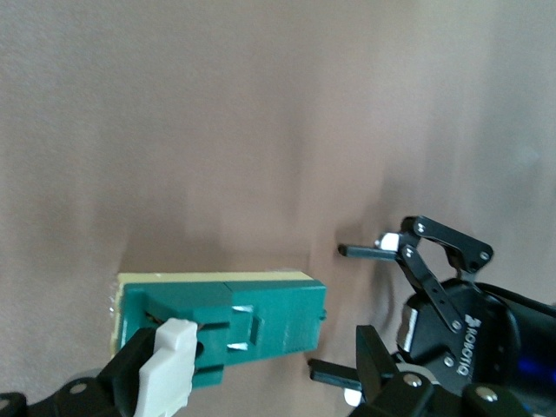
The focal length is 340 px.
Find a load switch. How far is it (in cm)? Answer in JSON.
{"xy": [234, 326], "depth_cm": 17.6}
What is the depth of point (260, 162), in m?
0.21
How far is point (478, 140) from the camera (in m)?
0.33
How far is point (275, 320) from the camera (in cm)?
19.3
